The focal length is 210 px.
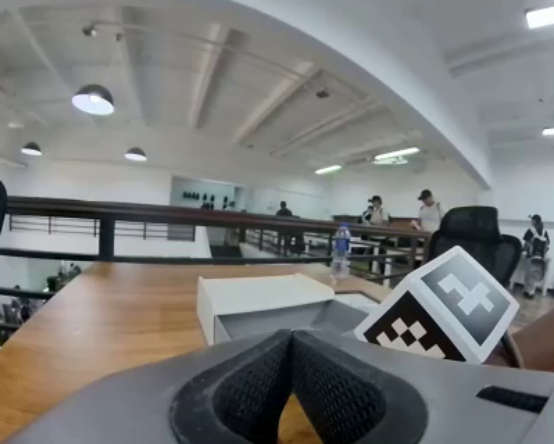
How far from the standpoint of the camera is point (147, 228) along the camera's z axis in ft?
17.467

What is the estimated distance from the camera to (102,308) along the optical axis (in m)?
0.335

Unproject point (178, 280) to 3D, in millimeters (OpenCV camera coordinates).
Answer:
(-300, 177, 592)

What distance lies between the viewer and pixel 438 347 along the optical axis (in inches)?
3.46

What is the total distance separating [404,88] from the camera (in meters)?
1.541

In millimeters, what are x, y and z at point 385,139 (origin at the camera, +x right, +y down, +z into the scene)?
(2672, -2078, 4661)

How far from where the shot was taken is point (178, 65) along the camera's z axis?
326.4cm

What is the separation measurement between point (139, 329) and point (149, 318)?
0.043m

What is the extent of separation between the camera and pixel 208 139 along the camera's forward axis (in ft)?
18.628

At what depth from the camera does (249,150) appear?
6140 millimetres

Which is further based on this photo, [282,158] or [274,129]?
[282,158]

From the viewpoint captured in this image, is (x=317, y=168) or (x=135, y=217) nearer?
(x=135, y=217)

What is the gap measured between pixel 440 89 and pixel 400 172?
11.674 ft

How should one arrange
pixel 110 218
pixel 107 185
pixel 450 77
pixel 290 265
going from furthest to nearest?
pixel 107 185
pixel 450 77
pixel 290 265
pixel 110 218

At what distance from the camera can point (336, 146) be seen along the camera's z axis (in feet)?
18.220

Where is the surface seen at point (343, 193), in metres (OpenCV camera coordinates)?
(2.089, -0.904, 6.365)

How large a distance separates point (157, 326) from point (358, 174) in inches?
260.03

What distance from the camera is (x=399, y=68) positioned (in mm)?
1517

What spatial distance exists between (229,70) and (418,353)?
4.537 meters

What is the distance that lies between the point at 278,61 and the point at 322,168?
11.836 feet

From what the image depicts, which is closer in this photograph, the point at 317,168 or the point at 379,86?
the point at 379,86

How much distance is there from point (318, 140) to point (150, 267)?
553.5 centimetres

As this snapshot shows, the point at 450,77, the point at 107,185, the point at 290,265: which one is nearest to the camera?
the point at 290,265
